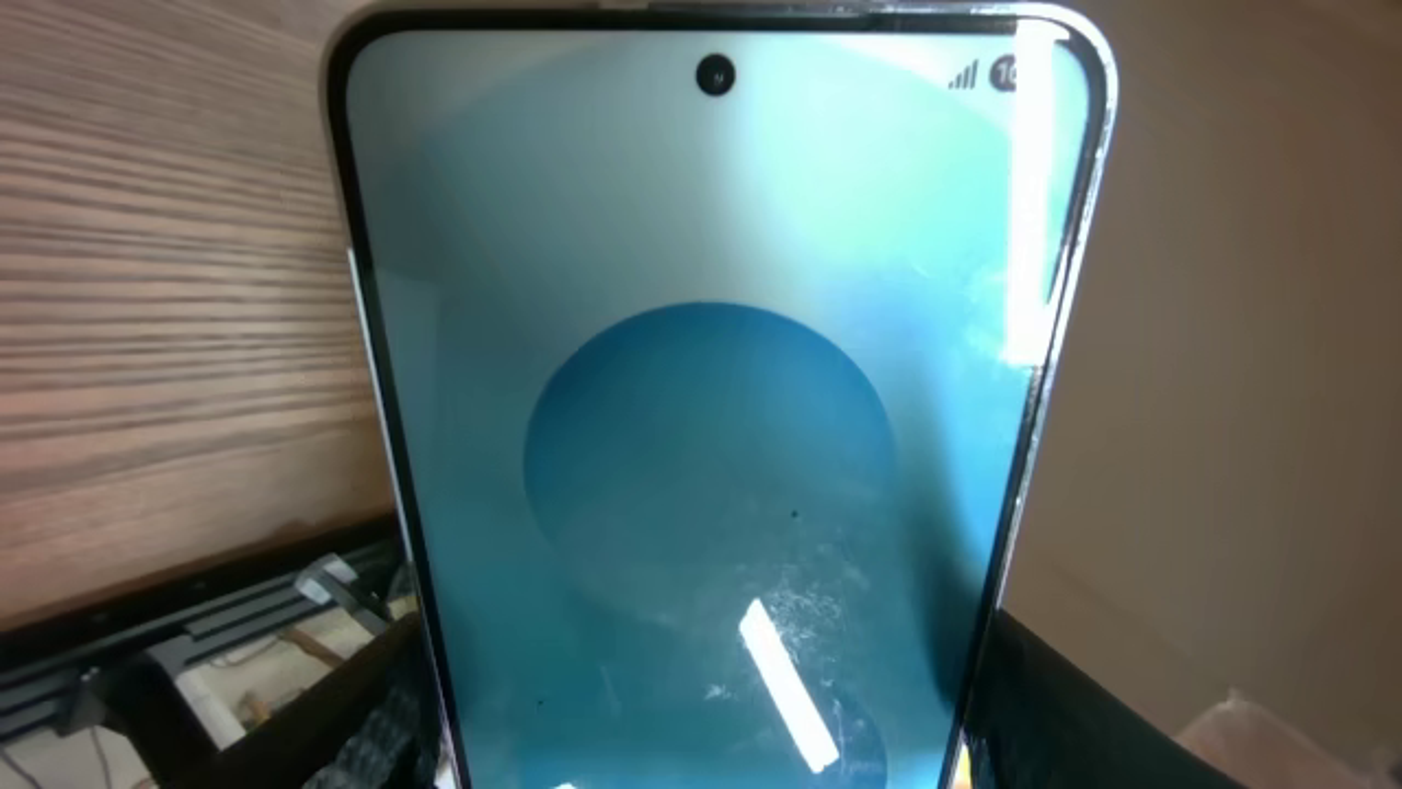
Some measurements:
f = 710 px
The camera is 23.0 centimetres above the work surface.
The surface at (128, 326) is 0.0 centimetres above the work surface.
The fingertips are 22.3 centimetres off the work surface.
